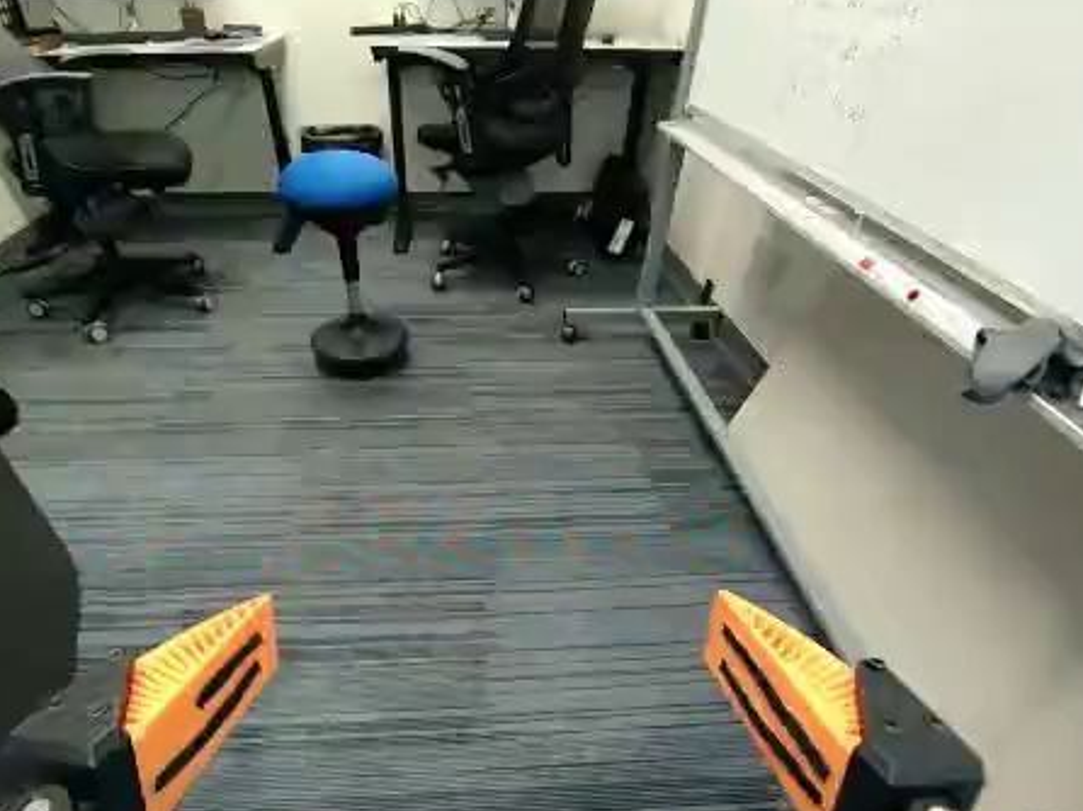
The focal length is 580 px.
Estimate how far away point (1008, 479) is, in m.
0.82
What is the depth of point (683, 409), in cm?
172.3
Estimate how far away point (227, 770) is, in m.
0.95
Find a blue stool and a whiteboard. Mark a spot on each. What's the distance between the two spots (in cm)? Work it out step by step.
Blue stool: at (341, 193), depth ≈ 147.9 cm
Whiteboard: at (987, 52), depth ≈ 68.8 cm
Difference in the image plane ≈ 100.2 cm
Depth difference = 147.9 - 68.8 = 79.1 cm
Straight-line distance = sqrt(difference in the image plane^2 + depth difference^2) = sqrt(100.2^2 + 79.1^2) = 127.7 cm
